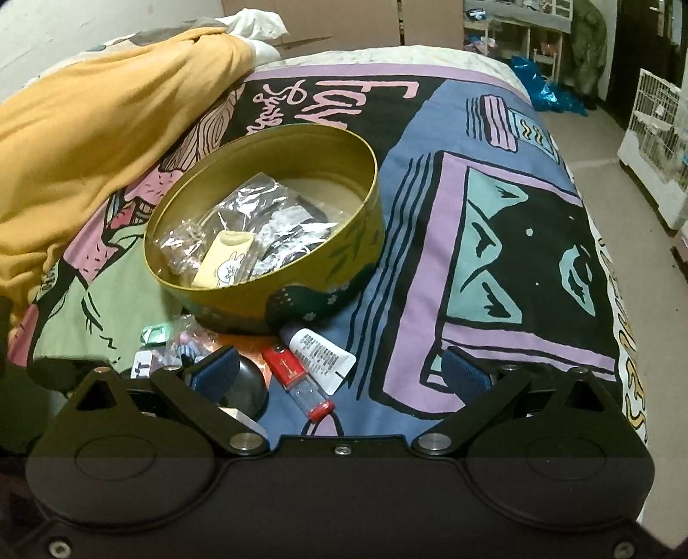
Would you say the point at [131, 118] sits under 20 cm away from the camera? No.
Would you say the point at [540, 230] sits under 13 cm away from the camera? No.
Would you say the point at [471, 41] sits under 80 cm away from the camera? No.
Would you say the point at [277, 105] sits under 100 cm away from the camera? Yes.
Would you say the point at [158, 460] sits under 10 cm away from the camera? Yes.
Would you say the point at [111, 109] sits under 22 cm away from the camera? No.
